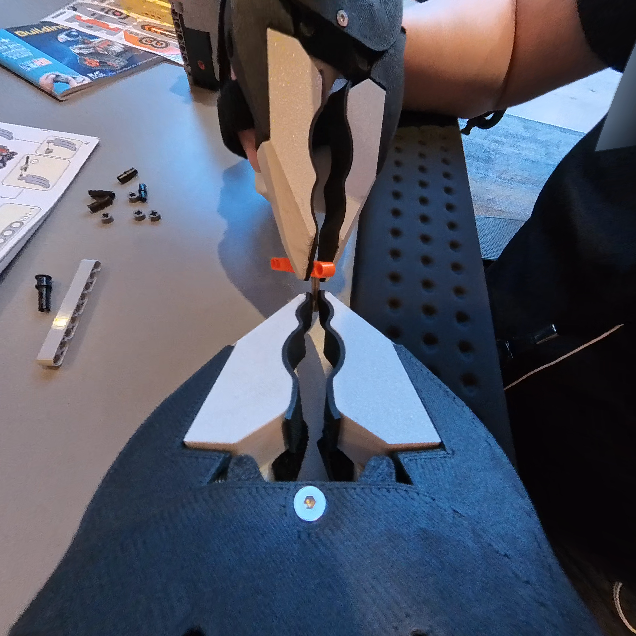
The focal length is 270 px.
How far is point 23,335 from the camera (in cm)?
15.5

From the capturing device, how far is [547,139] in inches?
68.78

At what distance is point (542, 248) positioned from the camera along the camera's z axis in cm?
22.3

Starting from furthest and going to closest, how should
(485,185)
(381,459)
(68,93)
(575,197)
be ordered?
1. (485,185)
2. (68,93)
3. (575,197)
4. (381,459)

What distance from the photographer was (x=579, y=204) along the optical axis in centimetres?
19.6

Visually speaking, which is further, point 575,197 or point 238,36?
point 575,197

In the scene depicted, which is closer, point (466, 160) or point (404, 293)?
point (404, 293)

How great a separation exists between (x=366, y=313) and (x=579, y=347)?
0.468 feet

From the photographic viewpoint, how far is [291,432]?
0.07 metres

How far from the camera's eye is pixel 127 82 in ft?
0.89

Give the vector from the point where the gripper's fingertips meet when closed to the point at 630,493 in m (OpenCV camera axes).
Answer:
(0.193, 0.122, 0.012)

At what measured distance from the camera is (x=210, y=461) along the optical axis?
6.1 centimetres

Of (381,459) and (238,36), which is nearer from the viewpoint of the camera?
(381,459)

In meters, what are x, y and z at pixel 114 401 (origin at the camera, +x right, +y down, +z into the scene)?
(-0.113, 0.046, 0.148)

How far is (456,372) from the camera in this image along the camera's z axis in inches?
6.38

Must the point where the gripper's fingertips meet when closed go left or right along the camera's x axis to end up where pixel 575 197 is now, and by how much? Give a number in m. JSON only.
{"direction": "right", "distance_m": 0.194}

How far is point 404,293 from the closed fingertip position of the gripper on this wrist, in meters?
0.07

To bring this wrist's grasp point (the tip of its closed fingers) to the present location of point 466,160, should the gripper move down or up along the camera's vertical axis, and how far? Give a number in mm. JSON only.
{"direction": "up", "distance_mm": 892}

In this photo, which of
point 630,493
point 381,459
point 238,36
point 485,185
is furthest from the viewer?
point 485,185

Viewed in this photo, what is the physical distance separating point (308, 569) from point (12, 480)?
0.562ft

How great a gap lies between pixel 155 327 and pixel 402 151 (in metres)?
0.26

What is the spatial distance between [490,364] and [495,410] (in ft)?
0.09

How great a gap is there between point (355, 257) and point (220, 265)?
102mm

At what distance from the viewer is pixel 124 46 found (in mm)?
295

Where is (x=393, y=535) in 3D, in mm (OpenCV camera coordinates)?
(13, 37, 46)

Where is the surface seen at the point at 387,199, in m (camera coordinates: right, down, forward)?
(0.058, -0.098, 0.221)

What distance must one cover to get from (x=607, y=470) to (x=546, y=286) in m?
0.13
